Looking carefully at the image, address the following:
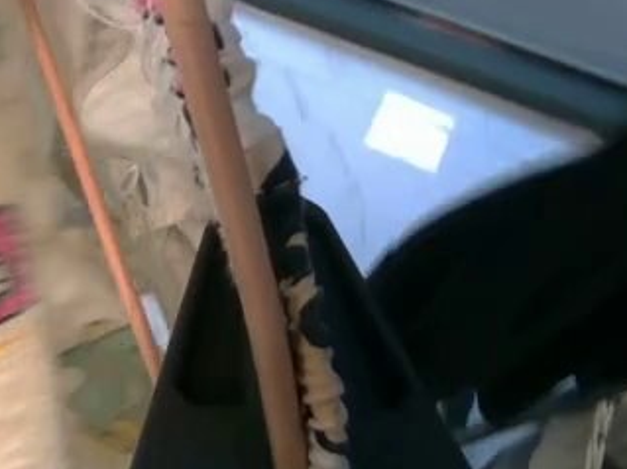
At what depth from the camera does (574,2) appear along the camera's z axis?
116.7 cm

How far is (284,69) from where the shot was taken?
1.288m

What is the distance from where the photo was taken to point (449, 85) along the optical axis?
1.339 meters

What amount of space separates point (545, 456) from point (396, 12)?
0.898m

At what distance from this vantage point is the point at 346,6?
4.236 ft

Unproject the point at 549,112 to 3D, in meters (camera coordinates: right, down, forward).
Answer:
(0.458, -0.241, 1.337)

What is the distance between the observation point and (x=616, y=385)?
58.2 cm

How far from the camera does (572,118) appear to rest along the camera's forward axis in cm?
133.3

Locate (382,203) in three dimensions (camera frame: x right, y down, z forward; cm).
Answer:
(12.1, -5.7, 120.2)

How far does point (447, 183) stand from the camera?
4.070ft

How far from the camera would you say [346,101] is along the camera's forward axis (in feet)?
4.203

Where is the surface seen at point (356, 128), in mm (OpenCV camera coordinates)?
(79, -205, 1258)

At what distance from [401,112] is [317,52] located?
21.3cm

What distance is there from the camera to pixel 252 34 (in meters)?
1.309
